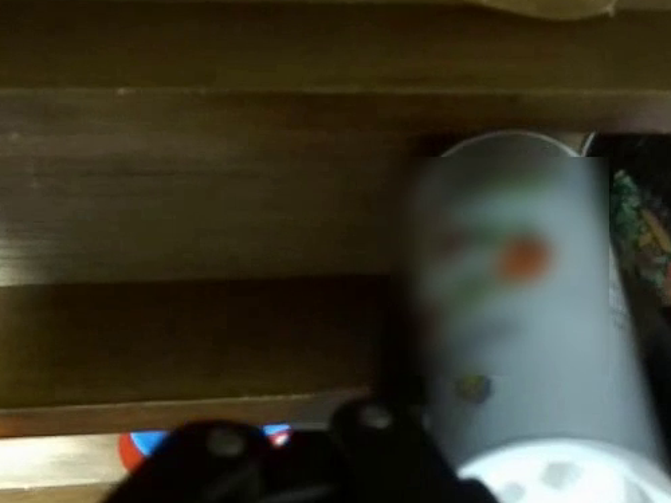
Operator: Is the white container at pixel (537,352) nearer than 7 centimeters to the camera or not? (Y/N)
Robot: N
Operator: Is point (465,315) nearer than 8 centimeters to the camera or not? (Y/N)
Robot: N
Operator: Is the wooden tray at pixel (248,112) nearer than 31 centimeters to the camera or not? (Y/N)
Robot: Y
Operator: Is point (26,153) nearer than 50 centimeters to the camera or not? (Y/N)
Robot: Y
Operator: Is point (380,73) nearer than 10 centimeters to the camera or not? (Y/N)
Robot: N
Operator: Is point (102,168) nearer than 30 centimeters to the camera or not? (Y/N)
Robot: Y
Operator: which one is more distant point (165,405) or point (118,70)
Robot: point (165,405)
